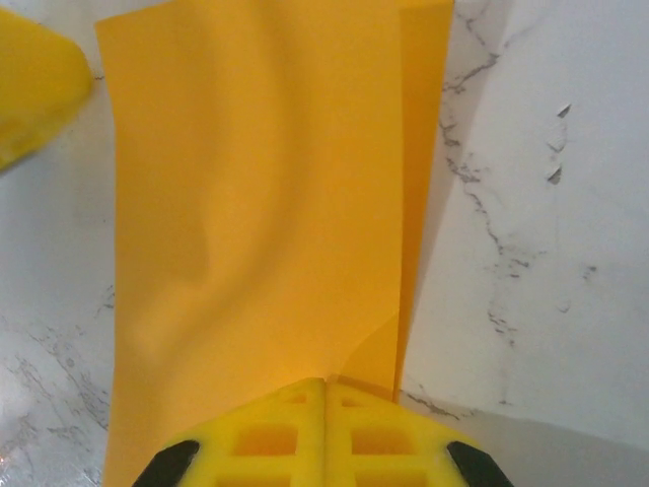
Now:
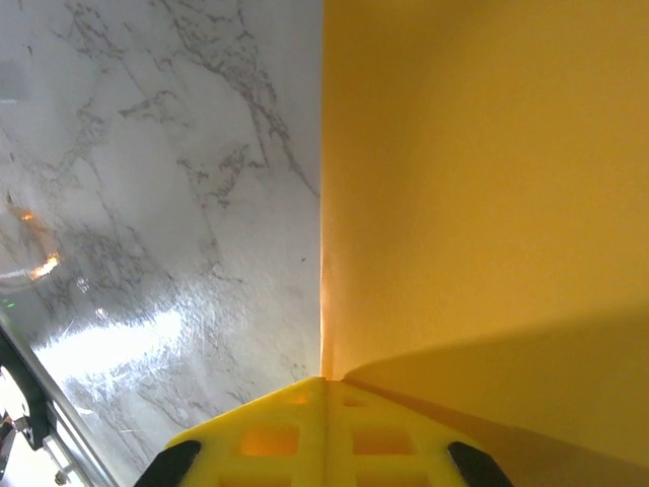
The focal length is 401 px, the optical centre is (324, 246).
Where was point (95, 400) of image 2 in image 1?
out of view
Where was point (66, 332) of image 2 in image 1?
out of view
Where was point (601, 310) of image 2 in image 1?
out of view
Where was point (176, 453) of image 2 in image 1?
on the gripper
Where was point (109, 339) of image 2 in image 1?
out of view
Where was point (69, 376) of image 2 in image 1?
out of view
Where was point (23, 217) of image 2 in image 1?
out of view
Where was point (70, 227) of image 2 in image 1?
out of view
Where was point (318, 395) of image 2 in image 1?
on the gripper
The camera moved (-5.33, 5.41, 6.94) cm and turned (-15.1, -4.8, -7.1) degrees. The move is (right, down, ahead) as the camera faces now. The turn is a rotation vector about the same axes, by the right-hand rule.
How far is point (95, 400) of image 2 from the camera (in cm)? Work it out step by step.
In image 1: out of view, so can't triangulate
Depth ≈ 20.9 cm
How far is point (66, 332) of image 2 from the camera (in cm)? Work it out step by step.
In image 1: out of view, so can't triangulate
Depth ≈ 20.5 cm
